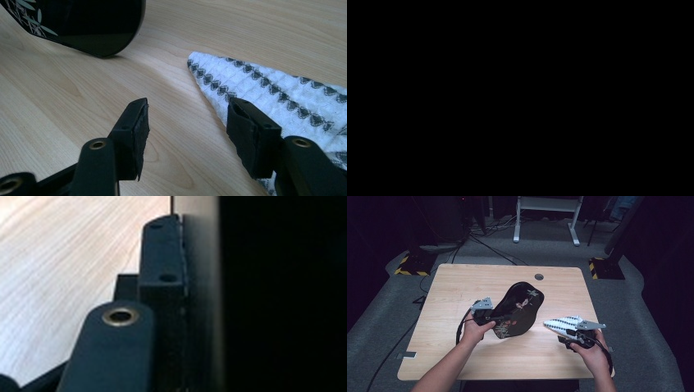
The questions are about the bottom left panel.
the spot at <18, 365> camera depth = 0.212 m
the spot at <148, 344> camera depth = 0.077 m
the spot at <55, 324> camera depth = 0.235 m
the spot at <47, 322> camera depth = 0.235 m
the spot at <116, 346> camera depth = 0.077 m
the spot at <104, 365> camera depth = 0.072 m
